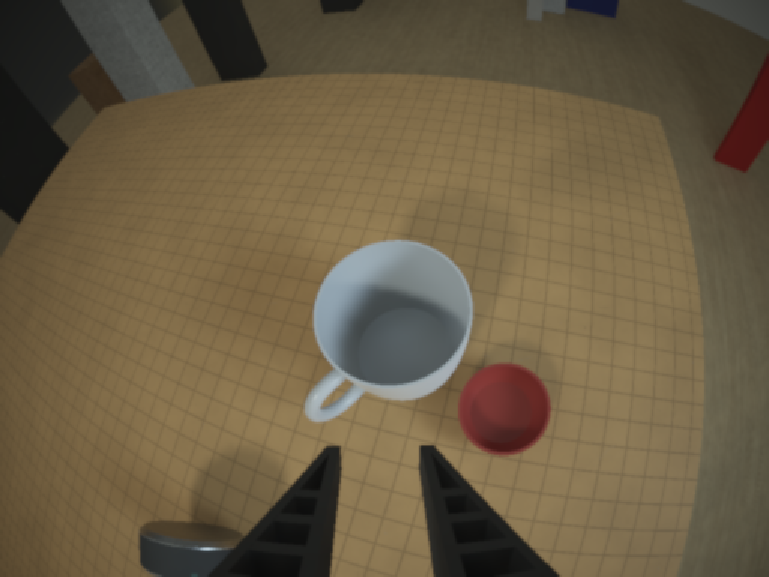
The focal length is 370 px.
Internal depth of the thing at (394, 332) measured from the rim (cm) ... 8.6 centimetres
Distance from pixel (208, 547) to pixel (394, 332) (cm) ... 22.0 centimetres
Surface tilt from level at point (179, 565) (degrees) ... 23°
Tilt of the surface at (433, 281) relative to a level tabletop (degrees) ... 85°
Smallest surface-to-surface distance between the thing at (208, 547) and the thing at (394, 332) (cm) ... 11.0 centimetres
